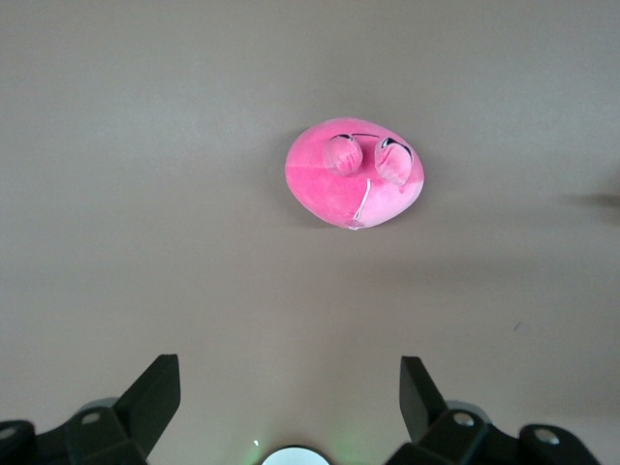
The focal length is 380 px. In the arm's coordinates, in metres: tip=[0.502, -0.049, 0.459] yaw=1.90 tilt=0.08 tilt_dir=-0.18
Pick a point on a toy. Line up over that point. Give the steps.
Toy: at (352, 170)
Where the gripper would land: (317, 230)
Offset right in the picture ≈ 0.046 m
Offset up in the picture ≈ 0.094 m
Picture right, in the arm's axes = (cos(yaw), sin(yaw)) = (cos(1.90), sin(1.90)) = (-0.323, 0.946)
Picture up, in the arm's axes = (-sin(yaw), cos(yaw)) = (-0.946, -0.323)
Move = offset right × picture right + offset up × picture up = 0.046 × (-0.323, 0.946) + 0.094 × (-0.946, -0.323) = (-0.104, 0.013) m
New position = tip + move = (0.502, -0.049) + (-0.104, 0.013) = (0.398, -0.036) m
Length of the move = √((-0.104)² + 0.013²) = 0.105 m
Lined up before the move (within 0.02 m)? 0.105 ≥ 0.02, so no
